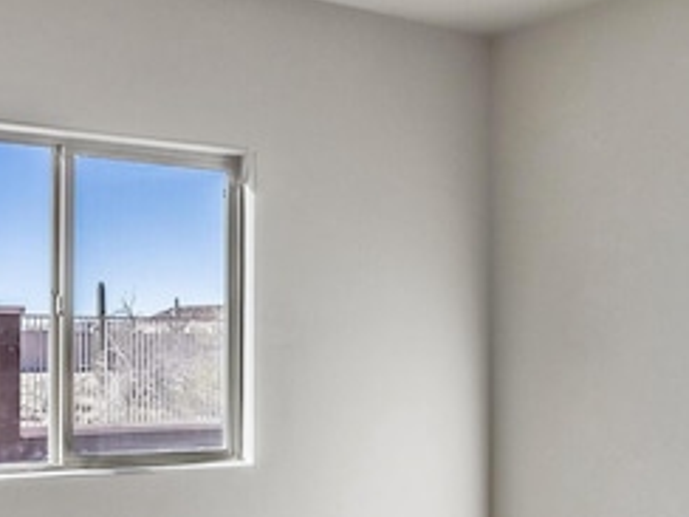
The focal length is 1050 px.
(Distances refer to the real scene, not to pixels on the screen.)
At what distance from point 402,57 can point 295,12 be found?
0.52 meters

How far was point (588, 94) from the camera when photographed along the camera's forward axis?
4.20m

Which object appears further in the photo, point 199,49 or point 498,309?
point 498,309

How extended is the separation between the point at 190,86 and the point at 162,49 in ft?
0.52

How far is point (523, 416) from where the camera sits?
4.36 metres

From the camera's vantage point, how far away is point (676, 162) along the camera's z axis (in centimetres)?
389

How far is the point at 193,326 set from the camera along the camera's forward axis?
12.3 feet

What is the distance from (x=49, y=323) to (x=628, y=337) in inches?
81.4

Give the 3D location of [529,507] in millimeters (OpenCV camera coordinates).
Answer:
(725, 1000, 4301)

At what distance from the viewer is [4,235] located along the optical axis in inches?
130

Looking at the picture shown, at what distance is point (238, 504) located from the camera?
3678 millimetres

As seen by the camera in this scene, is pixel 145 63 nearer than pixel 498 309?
Yes

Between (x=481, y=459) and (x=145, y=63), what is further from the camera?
(x=481, y=459)

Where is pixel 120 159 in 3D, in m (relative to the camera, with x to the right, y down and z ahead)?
(-0.78, -0.34, 3.60)

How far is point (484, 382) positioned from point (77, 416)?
5.97 feet

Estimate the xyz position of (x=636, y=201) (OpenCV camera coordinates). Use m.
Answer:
(1.01, -0.18, 4.00)

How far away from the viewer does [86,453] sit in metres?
3.40

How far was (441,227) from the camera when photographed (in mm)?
4384

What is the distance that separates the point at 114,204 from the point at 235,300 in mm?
583

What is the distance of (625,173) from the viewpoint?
404 cm

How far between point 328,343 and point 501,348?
83cm
